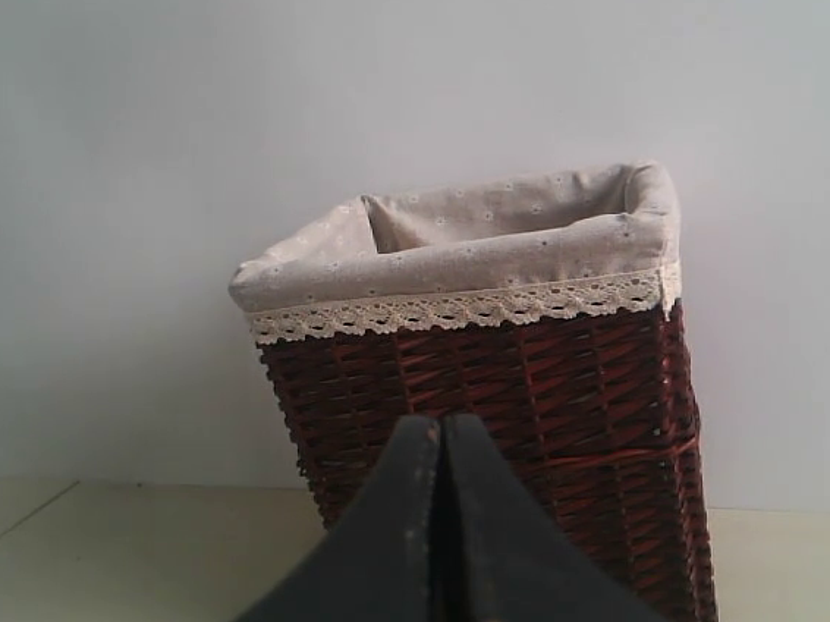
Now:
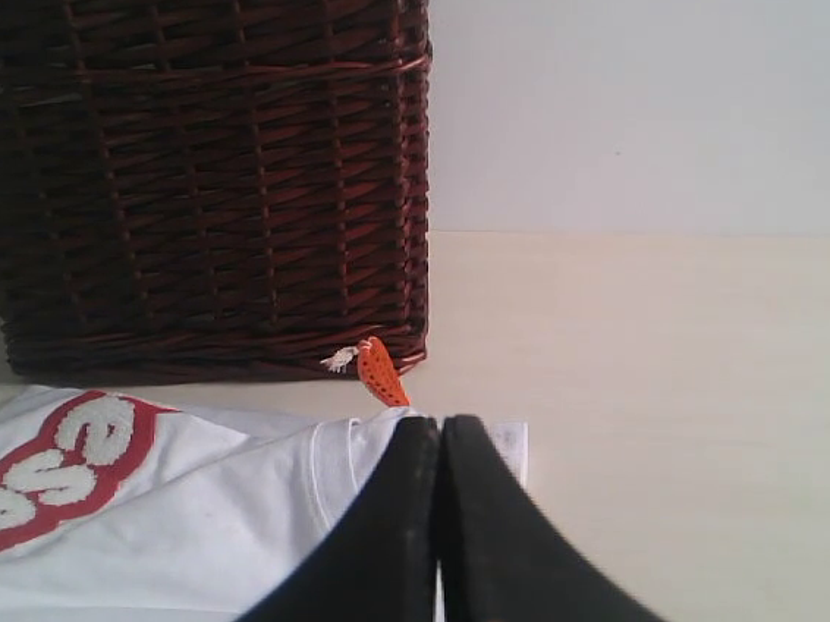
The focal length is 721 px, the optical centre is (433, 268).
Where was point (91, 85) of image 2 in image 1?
hidden
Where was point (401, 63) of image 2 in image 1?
[675, 449]
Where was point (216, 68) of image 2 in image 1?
[522, 460]
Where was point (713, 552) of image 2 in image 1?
out of view
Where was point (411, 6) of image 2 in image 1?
[678, 402]
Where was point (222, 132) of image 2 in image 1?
hidden
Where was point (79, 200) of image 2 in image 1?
hidden
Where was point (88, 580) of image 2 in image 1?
out of view
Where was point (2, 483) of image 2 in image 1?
out of view
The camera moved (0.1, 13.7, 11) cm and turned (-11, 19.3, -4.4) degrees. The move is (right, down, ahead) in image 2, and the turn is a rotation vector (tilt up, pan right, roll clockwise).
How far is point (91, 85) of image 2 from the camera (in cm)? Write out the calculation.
In image 1: hidden, so can't triangulate
Depth ≈ 38.5 cm
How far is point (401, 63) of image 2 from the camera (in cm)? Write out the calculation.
In image 1: (675, 449)
Lens distortion: small
Corrected for the turn = (675, 449) rotated by (11, -19.3, 4.4) degrees = (412, 308)
Parallax in y = 308 - 63 = 245 px
Pixels from centre = 308 - 268 = 40 px
Depth = (focal length * move down - pixels from centre * move ahead) / parallax = (721 * 13.7 - 40 * 11) / 245 = (9877.7 - 440) / 245 = 9437.7 / 245 = 38.5 cm
